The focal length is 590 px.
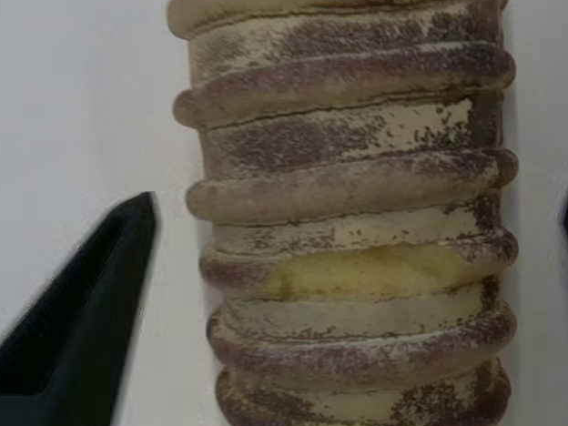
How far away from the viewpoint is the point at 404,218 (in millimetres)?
94

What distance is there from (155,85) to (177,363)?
7.6 cm

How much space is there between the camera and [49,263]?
171mm

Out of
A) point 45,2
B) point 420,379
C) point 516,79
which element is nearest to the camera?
point 420,379

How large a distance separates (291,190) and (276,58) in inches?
0.84

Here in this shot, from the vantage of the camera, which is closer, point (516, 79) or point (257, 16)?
point (257, 16)

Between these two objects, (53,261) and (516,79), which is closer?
(516,79)

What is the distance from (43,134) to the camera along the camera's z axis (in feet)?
0.549

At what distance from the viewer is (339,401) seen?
0.096 meters

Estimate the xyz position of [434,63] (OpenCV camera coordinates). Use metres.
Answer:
(0.024, -0.023, 0.091)

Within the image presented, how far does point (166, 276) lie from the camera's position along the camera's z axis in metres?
0.163

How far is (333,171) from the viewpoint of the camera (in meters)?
0.093

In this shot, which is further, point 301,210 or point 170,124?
point 170,124

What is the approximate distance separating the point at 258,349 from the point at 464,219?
0.041 m

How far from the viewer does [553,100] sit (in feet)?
0.449

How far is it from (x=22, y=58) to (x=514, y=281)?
0.471ft

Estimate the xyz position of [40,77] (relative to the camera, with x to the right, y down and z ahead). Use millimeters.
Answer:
(-66, -37, 165)

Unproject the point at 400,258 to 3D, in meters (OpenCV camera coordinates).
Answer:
(0.019, 0.007, 0.094)

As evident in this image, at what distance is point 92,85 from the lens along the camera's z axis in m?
0.162

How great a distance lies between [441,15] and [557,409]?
0.349 ft

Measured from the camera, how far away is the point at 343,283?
95mm

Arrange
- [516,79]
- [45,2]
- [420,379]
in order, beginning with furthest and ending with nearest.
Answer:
[45,2]
[516,79]
[420,379]
